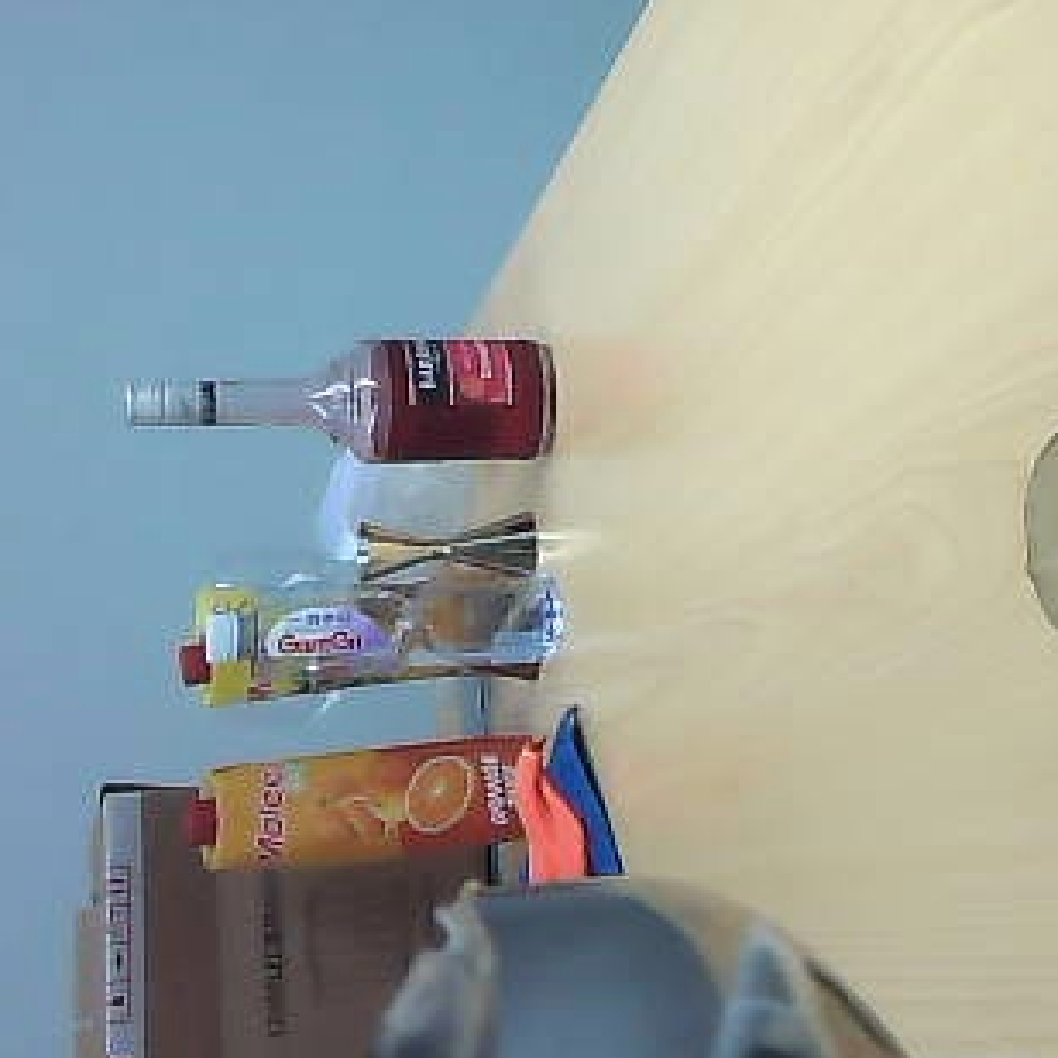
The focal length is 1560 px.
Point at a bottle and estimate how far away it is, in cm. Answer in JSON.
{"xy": [400, 396], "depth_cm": 110.4}
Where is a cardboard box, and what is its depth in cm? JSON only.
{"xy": [231, 987], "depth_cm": 122.1}
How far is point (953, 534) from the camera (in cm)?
59.8
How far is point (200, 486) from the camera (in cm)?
226.0
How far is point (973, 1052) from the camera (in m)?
0.59
